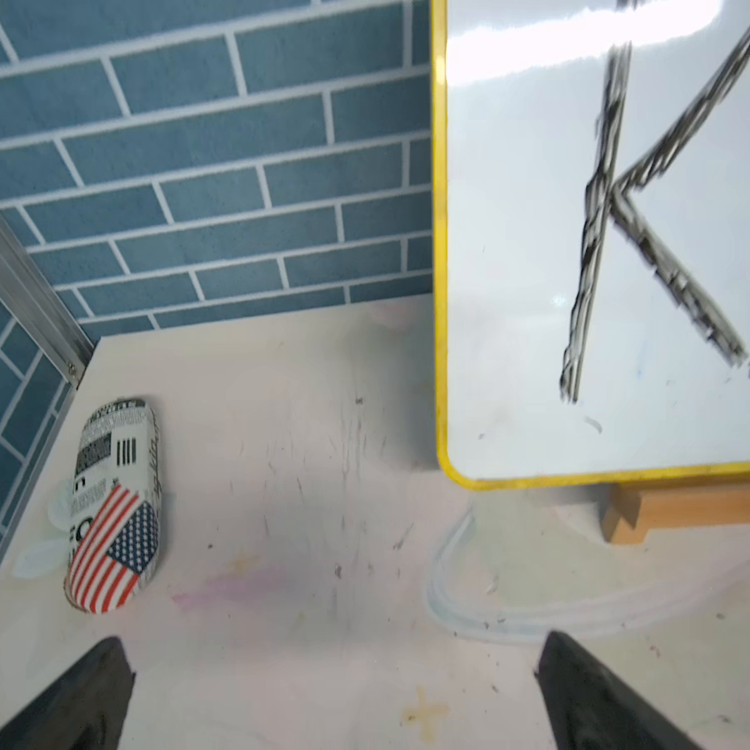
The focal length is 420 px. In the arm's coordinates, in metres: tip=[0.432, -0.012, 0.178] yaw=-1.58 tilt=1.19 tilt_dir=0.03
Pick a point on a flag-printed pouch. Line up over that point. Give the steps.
Flag-printed pouch: at (116, 507)
Going straight down, the gripper lands at: (367, 726)
Gap right in the image ~ -0.156 m
Gap up in the image ~ 0.109 m
Image right, in the arm's axes = (cos(yaw), sin(yaw)) = (cos(-1.58), sin(-1.58)) = (-0.009, -1.000)
Image up, in the arm's axes = (-sin(yaw), cos(yaw)) = (1.000, -0.009)
Move = gap right * image right + gap up * image up = -0.156 * (-0.009, -1.000) + 0.109 * (1.000, -0.009) = (0.110, 0.155) m
Goal = tip + move = (0.432, -0.012) + (0.110, 0.155) = (0.542, 0.143) m
Length of the move = sqrt(0.110**2 + 0.155**2) = 0.190 m
Lined up already (within 0.02 m)? 0.190 >= 0.02, so no
